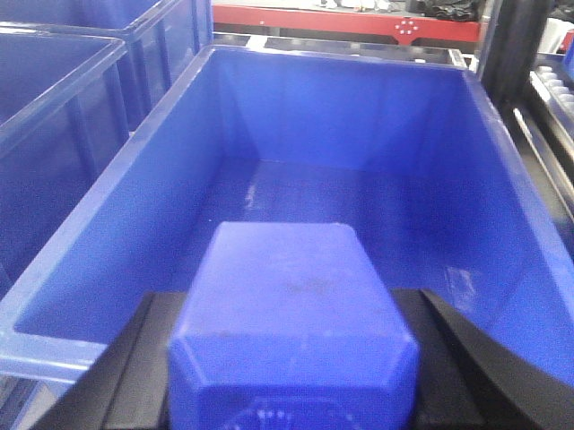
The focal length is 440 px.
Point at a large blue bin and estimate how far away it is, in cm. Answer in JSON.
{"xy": [397, 151], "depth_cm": 63.6}
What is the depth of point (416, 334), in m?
0.088
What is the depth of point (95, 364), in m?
0.081
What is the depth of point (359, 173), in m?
0.658
